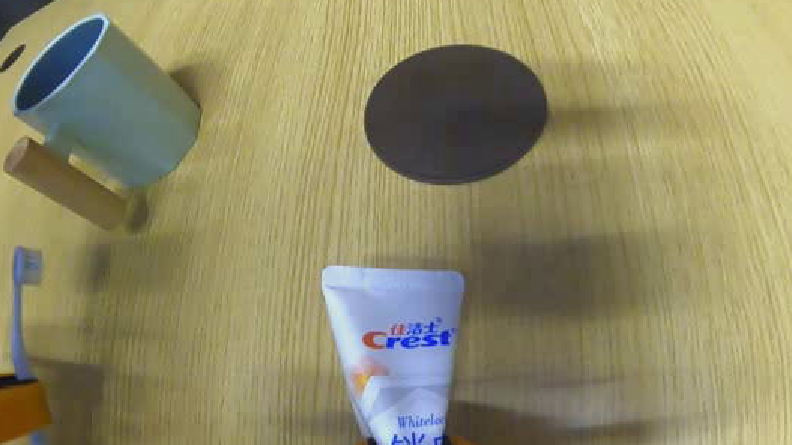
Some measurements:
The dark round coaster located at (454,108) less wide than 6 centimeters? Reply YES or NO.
NO
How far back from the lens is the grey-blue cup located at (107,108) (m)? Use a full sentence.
The depth of the grey-blue cup located at (107,108) is 0.185 meters.
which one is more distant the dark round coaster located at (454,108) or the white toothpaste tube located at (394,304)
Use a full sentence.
As for the dark round coaster located at (454,108) and the white toothpaste tube located at (394,304), the farther away is the dark round coaster.
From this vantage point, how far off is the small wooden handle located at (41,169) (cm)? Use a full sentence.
The estimated depth of the small wooden handle located at (41,169) from the camera is 16.1 centimeters.
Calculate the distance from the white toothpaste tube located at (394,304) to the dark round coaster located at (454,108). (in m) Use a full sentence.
The estimated distance from the dark round coaster located at (454,108) to the white toothpaste tube located at (394,304) is 0.107 meters.
